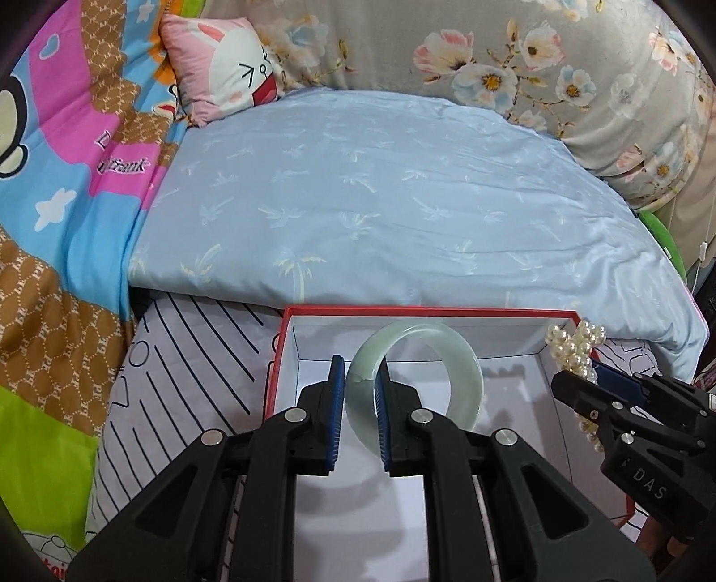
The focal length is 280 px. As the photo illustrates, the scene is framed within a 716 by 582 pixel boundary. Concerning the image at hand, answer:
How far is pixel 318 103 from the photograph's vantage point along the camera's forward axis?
60.4cm

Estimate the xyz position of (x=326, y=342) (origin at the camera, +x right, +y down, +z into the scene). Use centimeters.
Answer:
(-2.2, 3.6, 18.7)

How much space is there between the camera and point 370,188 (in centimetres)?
31.4

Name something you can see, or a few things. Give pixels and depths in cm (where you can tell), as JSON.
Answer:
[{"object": "jade-green bangle", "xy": [461, 381]}, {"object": "pale blue quilt", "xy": [381, 202], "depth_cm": 29.6}, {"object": "striped sheet", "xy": [188, 358], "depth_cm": 19.0}, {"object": "red-rimmed box", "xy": [287, 340], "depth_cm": 15.6}]

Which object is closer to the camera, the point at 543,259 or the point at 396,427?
the point at 396,427

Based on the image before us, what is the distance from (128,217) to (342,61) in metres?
0.783

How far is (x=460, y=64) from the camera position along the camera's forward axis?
1.945ft

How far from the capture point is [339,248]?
0.239m

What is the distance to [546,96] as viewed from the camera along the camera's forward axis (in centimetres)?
58.6

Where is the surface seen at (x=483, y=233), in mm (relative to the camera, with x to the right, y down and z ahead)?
(142, -65, 284)

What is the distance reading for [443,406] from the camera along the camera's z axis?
188 mm

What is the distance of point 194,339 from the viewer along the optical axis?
20.2 cm

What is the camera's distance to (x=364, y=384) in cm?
11.8

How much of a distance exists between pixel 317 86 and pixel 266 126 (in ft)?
1.381

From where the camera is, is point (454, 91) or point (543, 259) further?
point (454, 91)

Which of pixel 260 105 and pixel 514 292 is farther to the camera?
pixel 260 105

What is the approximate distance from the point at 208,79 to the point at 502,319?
0.732 metres

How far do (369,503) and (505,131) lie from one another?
36.13 inches
